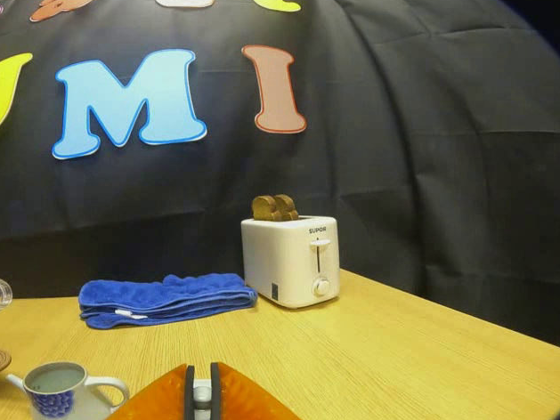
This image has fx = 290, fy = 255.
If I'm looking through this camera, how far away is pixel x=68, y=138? 522 mm
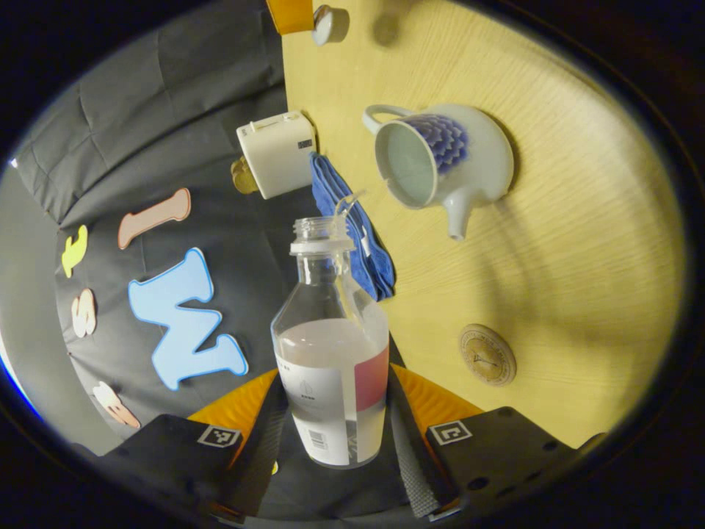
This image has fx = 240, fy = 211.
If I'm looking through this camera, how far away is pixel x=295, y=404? 99 mm
